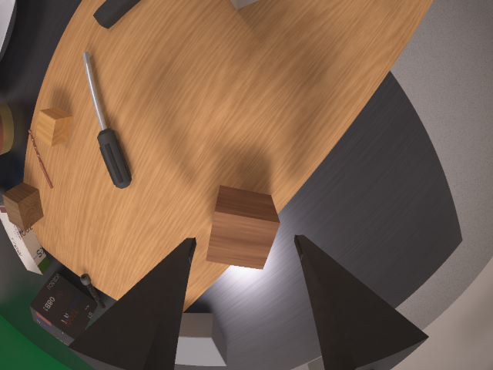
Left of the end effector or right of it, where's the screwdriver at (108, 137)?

Hmm, left.

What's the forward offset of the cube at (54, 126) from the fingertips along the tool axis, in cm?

Roughly 0.8cm ahead of the tips.

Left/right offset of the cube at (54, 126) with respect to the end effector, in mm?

That's 134mm to the left.

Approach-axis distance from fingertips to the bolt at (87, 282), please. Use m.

Roughly 0.016m.

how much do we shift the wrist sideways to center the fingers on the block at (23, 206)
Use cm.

Best guess: 20.9cm to the left.

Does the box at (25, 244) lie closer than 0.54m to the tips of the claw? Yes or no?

Yes

